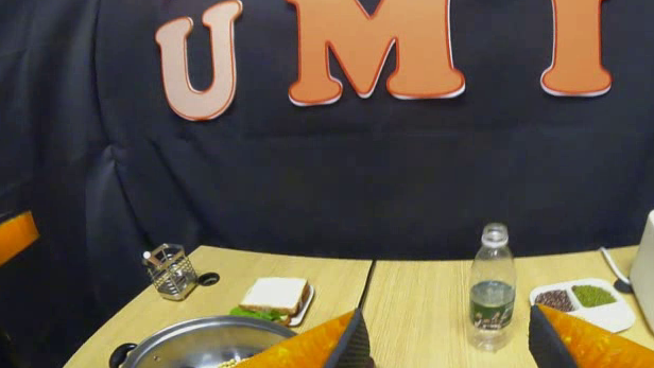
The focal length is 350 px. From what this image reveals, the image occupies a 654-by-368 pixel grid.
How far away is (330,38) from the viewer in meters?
0.583

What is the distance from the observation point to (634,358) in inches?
2.25

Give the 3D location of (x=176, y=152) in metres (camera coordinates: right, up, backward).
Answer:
(-0.399, 0.083, -0.817)

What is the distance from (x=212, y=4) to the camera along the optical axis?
62.7 centimetres

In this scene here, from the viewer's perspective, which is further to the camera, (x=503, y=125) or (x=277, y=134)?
(x=277, y=134)

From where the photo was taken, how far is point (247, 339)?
1.292 feet

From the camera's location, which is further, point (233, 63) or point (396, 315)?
point (233, 63)

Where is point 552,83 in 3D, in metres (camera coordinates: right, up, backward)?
(0.402, 0.215, -0.494)

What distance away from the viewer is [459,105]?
574 mm

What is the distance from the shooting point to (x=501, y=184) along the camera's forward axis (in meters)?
0.606

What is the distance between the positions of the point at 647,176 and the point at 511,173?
1.074ft

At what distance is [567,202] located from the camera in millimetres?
571

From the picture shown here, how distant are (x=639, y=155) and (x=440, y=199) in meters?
0.451

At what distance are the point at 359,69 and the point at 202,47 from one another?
376 mm

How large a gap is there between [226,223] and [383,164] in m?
0.451

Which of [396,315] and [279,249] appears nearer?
[396,315]

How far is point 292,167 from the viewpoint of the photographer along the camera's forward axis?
0.720m

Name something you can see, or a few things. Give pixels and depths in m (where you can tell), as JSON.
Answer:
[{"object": "plate", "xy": [302, 314], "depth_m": 0.517}, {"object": "pot", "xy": [186, 345], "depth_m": 0.379}, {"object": "wire utensil holder", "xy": [169, 269]}, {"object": "water bottle", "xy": [492, 301]}]
